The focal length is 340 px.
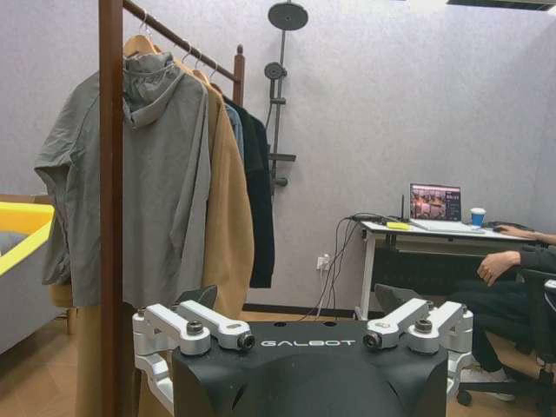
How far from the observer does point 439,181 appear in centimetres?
239.9

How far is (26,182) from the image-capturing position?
93.94 inches

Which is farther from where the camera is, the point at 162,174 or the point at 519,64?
the point at 519,64

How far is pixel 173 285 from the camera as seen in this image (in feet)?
2.82

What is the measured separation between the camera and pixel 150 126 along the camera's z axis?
0.85 metres

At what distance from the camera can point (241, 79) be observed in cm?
151.2

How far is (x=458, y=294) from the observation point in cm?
170.8

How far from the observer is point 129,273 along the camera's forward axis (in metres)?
0.90

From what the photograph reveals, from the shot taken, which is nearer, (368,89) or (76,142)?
(76,142)

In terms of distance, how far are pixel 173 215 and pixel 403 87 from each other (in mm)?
2030

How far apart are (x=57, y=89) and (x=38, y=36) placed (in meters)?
0.36

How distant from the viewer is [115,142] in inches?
32.48

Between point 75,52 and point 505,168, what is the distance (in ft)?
10.08

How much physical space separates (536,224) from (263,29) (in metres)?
2.30

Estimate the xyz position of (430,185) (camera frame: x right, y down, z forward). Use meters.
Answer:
(0.982, -0.178, 2.233)

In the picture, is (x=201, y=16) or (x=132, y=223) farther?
(x=201, y=16)

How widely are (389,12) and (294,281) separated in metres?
1.95

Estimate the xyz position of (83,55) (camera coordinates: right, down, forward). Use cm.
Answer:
(-133.1, -106.6, 229.2)

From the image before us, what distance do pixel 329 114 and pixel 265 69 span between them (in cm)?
53.7

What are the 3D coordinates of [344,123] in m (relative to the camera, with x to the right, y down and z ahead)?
(0.441, -0.611, 2.352)

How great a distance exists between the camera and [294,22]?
1.96 metres
